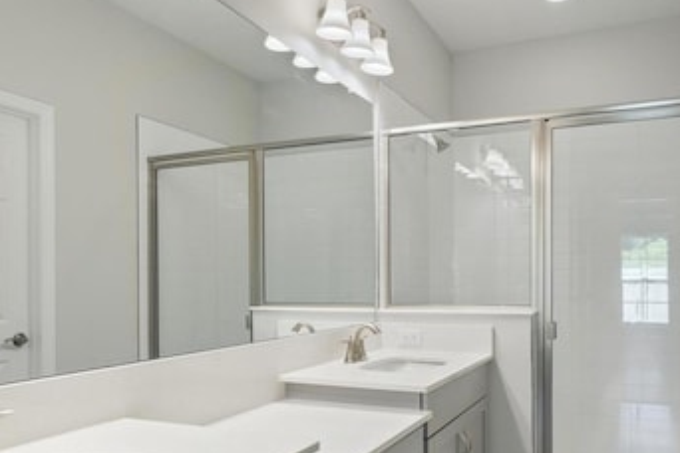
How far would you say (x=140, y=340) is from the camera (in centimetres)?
149

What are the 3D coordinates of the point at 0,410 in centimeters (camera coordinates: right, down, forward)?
(-65, 36, 115)

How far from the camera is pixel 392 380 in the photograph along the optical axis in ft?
6.31

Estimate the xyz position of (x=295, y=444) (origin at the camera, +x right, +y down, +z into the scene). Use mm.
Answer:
(-87, 433, 1137)

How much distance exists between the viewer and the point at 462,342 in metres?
2.55

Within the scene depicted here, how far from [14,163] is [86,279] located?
0.96ft

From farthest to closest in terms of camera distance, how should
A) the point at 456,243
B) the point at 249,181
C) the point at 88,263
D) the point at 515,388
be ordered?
the point at 456,243, the point at 515,388, the point at 249,181, the point at 88,263

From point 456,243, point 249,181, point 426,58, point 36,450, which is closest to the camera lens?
point 36,450

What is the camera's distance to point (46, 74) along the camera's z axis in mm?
1306

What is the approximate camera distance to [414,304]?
9.54 ft

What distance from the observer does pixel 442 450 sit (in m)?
1.92

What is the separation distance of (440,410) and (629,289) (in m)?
1.13

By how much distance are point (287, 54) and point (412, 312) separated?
1.23 metres

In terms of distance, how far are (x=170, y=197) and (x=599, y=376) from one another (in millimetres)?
1982

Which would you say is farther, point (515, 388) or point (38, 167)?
point (515, 388)

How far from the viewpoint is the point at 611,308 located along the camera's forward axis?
250 cm

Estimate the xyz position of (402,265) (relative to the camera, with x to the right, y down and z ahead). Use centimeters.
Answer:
(32, 20, 294)

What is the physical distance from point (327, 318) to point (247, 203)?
71 centimetres

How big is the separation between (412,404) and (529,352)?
0.84 m

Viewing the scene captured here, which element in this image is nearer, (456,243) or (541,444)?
(541,444)

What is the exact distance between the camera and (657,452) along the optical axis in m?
2.40

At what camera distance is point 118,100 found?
4.85 feet

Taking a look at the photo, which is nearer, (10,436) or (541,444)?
(10,436)
